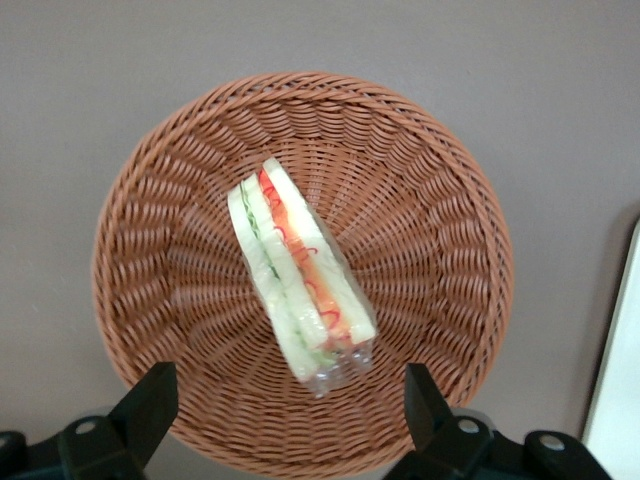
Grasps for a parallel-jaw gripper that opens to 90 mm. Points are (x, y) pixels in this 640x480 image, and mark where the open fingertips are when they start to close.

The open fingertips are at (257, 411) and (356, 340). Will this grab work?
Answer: No

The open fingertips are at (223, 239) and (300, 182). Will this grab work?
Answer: No

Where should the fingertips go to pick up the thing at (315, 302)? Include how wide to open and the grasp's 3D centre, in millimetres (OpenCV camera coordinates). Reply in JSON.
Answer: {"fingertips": [[264, 333], [361, 269]], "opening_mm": 67, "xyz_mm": [-6, 32, 222]}

